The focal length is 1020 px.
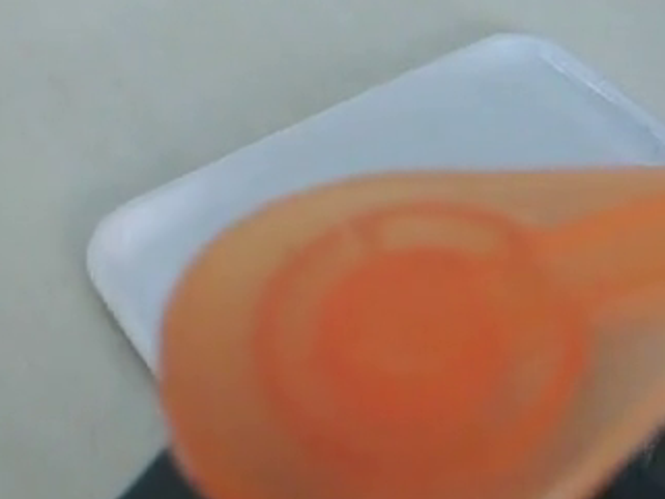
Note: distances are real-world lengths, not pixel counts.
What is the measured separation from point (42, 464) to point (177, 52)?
0.243 meters

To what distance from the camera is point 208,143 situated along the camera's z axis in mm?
493

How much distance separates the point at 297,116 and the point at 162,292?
126mm

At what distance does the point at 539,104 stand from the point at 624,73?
0.058m

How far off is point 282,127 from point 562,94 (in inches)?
5.78

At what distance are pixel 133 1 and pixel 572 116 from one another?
0.249m

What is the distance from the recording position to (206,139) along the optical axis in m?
0.495

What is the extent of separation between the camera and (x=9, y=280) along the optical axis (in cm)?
43.6

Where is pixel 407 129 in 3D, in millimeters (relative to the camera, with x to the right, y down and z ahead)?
(37, -59, 498)

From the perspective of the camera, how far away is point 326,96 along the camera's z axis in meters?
0.518

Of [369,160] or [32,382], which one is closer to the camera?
[32,382]

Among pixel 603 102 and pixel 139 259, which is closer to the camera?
pixel 139 259

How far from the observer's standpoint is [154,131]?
0.498 m

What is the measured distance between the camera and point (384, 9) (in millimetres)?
571

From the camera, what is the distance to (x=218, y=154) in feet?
1.599

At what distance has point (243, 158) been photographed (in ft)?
1.584

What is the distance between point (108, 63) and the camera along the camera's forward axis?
532 millimetres

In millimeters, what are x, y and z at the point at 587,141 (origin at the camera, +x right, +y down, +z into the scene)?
(126, -53, 497)

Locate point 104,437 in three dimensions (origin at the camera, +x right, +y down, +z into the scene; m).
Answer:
(-0.082, 0.068, 0.385)

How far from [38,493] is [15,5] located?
0.299 metres
